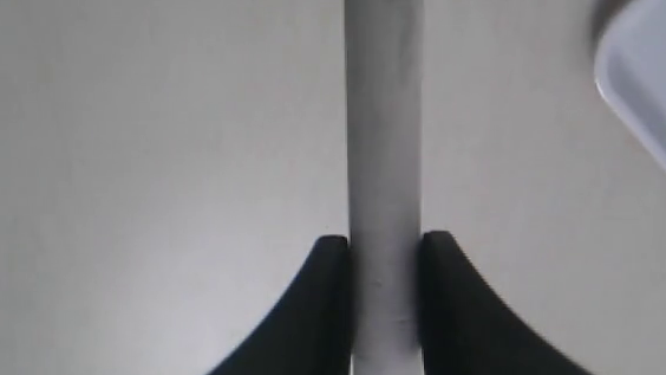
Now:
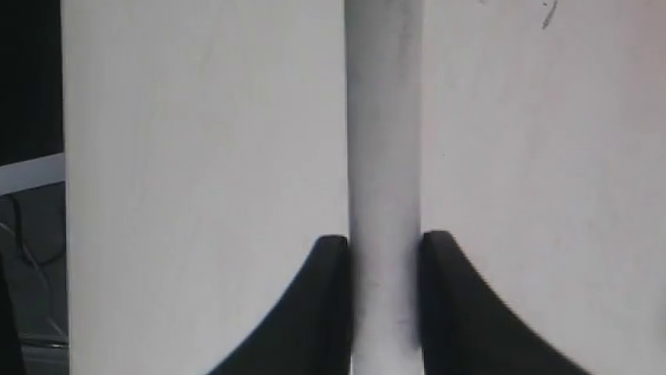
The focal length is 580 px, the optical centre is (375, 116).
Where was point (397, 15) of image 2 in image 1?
moved
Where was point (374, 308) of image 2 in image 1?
moved
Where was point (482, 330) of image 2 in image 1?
on the gripper
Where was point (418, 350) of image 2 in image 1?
moved
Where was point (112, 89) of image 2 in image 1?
out of view
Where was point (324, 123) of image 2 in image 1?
out of view
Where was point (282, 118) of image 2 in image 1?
out of view
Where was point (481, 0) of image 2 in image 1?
out of view
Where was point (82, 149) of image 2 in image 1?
out of view
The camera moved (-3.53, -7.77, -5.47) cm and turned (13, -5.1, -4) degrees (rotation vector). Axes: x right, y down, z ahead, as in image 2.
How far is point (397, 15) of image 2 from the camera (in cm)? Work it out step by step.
In image 1: it moved, so can't triangulate
Depth by eye: about 10.0 cm
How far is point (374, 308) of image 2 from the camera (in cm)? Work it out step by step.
In image 1: it moved, so can't triangulate
Depth by eye: about 11.0 cm
